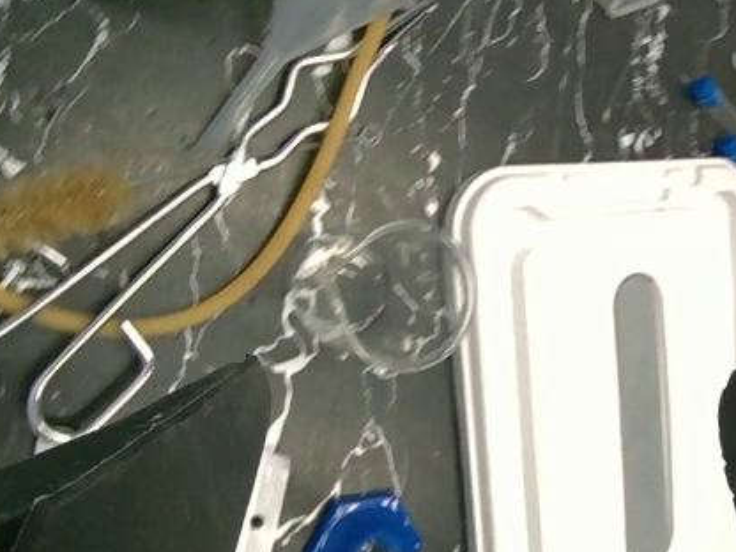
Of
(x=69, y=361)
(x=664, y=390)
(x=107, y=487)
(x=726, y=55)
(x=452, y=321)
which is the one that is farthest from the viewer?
(x=726, y=55)

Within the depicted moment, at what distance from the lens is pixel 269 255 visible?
1.098 feet

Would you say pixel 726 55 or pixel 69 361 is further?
pixel 726 55

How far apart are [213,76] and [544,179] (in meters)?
0.162

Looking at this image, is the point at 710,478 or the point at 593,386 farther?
the point at 710,478

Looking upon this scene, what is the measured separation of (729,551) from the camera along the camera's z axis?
17.55 inches

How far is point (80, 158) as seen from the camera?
311 millimetres

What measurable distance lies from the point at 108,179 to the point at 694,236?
309 millimetres

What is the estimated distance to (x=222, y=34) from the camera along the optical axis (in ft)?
1.081

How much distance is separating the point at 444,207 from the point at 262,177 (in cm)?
8.9

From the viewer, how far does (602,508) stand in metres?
0.401

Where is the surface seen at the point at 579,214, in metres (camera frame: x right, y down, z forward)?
(0.110, -0.032, 0.387)

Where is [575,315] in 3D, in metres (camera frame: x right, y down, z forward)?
(0.109, 0.021, 0.388)

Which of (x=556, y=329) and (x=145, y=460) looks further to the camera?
(x=556, y=329)

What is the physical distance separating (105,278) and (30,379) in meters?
0.045

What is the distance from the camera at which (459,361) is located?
374mm

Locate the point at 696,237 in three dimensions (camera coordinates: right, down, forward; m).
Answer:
(0.192, -0.023, 0.424)

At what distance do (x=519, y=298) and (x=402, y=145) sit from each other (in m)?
0.094

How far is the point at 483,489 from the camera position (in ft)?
1.229

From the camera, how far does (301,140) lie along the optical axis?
343mm

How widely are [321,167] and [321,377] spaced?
0.307 ft

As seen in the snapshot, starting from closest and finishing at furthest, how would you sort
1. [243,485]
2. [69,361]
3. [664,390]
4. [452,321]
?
[243,485]
[69,361]
[452,321]
[664,390]

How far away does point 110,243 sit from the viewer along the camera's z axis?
1.024ft
